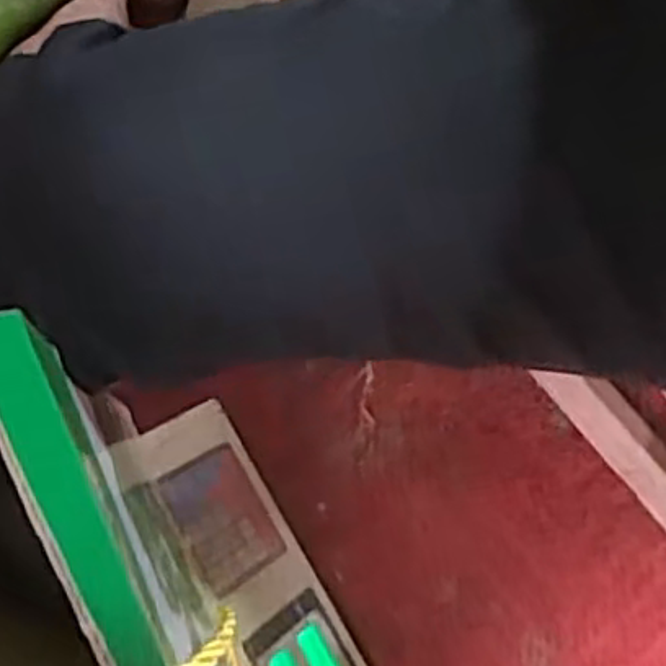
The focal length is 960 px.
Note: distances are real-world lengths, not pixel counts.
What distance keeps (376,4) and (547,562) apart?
0.469 meters

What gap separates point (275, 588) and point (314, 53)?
0.409 metres

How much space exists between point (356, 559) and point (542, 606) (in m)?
0.126

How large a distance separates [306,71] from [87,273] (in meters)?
0.091

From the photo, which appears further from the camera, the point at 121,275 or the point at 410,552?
the point at 410,552

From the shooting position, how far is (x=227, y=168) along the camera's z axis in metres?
0.285

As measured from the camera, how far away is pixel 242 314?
0.312m

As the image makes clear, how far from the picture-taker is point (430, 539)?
2.221 ft

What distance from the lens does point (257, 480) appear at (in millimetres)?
645

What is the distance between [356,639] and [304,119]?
44.5 centimetres

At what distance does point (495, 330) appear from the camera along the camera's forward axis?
363 millimetres

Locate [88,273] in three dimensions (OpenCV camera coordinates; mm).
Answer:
(-76, -18, 292)

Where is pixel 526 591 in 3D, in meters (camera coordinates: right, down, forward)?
(0.123, 0.166, 0.682)

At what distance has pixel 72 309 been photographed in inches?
11.66

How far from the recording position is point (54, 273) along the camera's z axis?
290 mm

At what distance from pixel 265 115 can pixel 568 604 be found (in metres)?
0.498

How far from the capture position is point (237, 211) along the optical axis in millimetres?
288

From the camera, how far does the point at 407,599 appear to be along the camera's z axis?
66.5 centimetres

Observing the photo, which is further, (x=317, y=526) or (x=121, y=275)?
(x=317, y=526)

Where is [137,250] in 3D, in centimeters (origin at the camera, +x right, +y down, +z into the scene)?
(-6.0, -2.5, 29.1)
